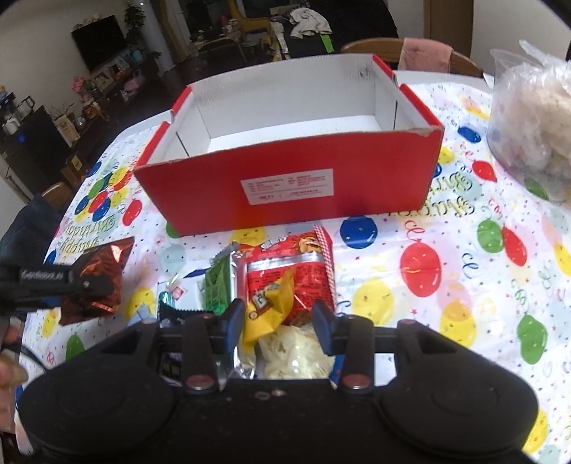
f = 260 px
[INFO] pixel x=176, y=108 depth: 30 cm
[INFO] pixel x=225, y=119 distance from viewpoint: 39 cm
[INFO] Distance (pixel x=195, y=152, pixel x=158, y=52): 463 cm
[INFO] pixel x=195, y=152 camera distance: 35 cm
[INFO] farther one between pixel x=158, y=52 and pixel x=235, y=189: pixel x=158, y=52
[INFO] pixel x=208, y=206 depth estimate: 26 cm
